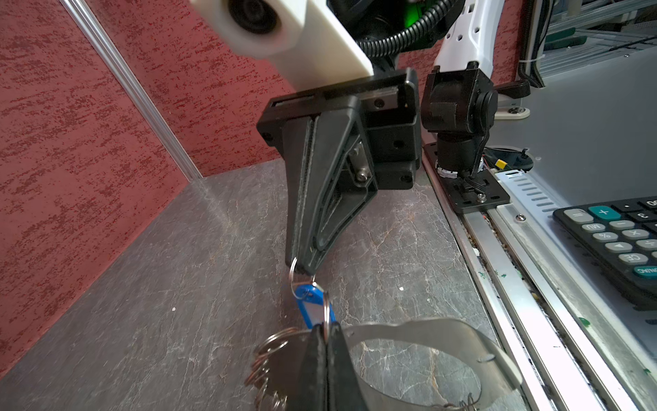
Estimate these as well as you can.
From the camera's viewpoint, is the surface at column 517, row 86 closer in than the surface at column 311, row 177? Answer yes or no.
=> No
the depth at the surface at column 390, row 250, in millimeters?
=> Roughly 321 mm.
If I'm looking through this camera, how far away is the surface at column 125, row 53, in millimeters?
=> Estimated at 638 mm.
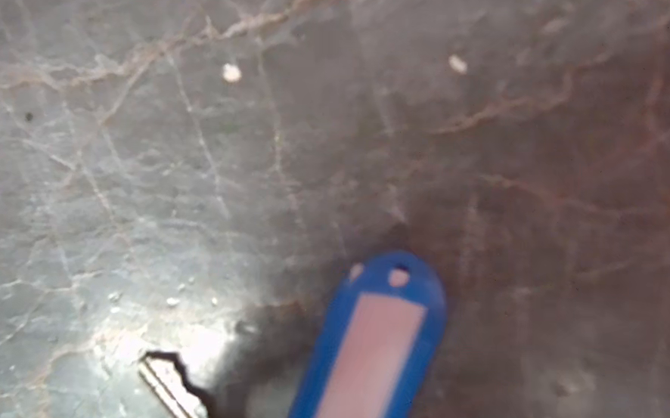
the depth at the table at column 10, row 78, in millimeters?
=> Roughly 93 mm.
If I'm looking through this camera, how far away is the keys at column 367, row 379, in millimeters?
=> Estimated at 94 mm.
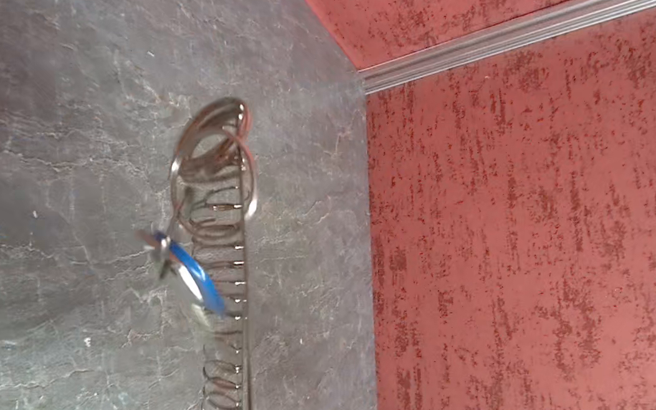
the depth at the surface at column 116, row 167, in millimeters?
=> Roughly 277 mm.
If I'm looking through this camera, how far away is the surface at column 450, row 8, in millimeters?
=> Estimated at 737 mm.
